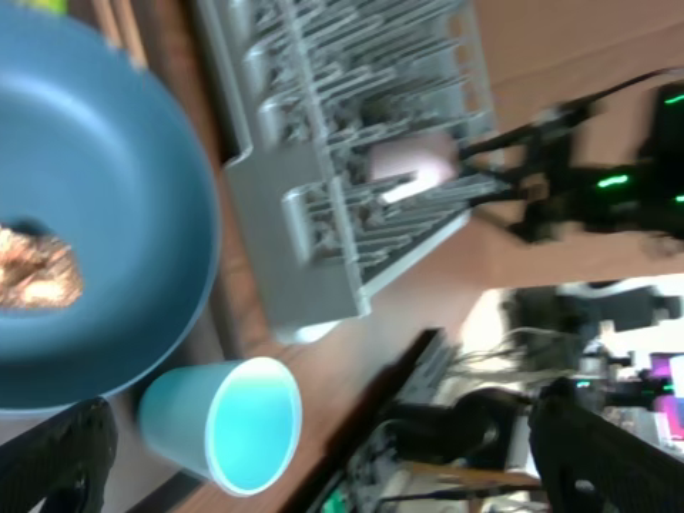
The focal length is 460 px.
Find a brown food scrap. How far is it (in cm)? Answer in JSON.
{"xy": [10, 270], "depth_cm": 23.0}
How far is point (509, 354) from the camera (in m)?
3.312
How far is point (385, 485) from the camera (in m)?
0.488
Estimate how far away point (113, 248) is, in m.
0.299
